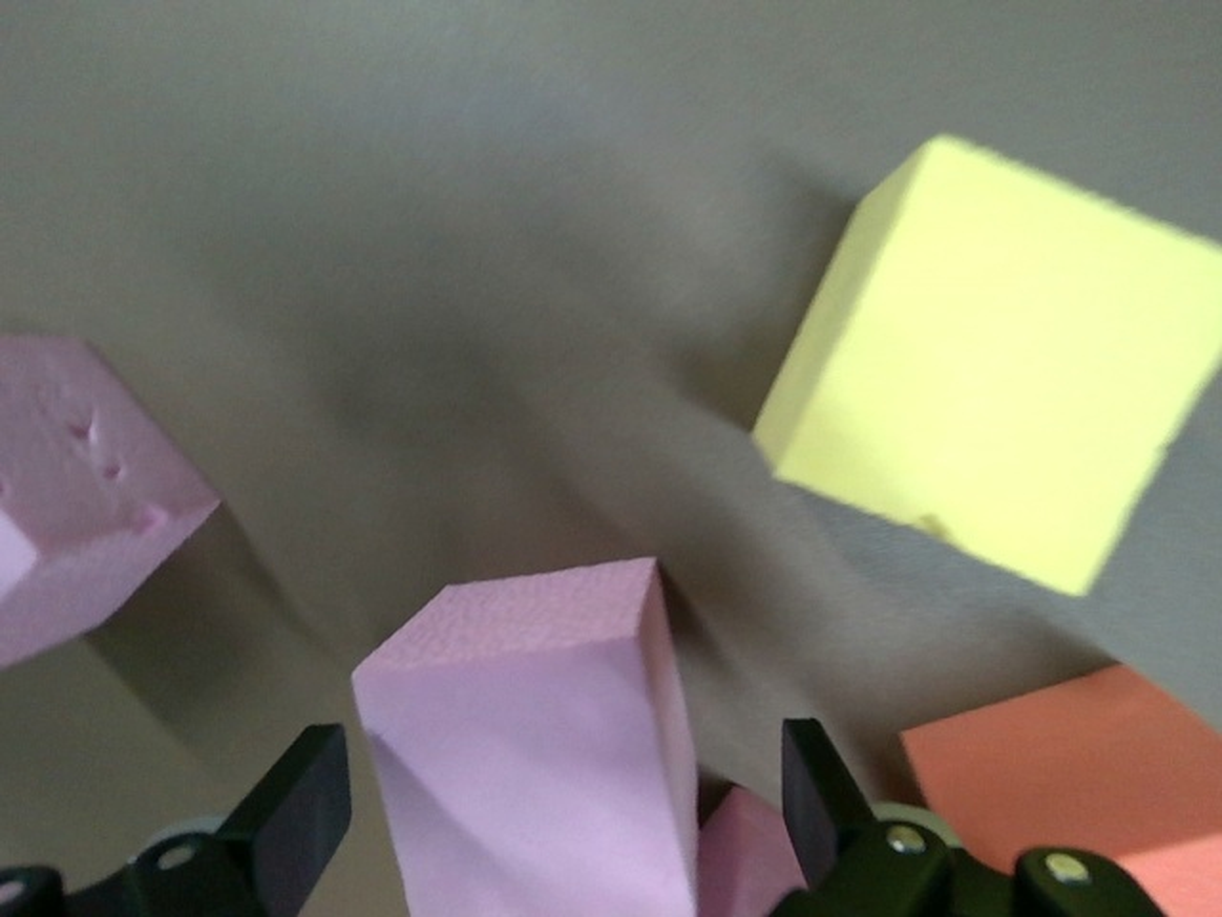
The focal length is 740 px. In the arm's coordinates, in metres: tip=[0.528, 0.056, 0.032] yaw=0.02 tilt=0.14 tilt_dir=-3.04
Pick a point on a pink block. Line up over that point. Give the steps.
Pink block: at (547, 734)
Spot straight below the gripper: (566, 730)
Offset right in the picture ≈ 0.001 m
Offset up in the picture ≈ 0.013 m
Picture right, in the arm's axes = (cos(yaw), sin(yaw)) = (cos(0.02), sin(0.02)) = (1.000, 0.020)
Picture up, in the arm's axes = (-sin(yaw), cos(yaw)) = (-0.020, 1.000)
Move = offset right × picture right + offset up × picture up = 0.001 × (1.000, 0.020) + 0.013 × (-0.020, 1.000) = (0.001, 0.013) m
Target = tip + move = (0.528, 0.056) + (0.001, 0.013) = (0.529, 0.069) m
Distance to move = √(0.001² + 0.013²) = 0.013 m
Lined up before the move (within 0.02 m)? 0.013 < 0.02, so yes
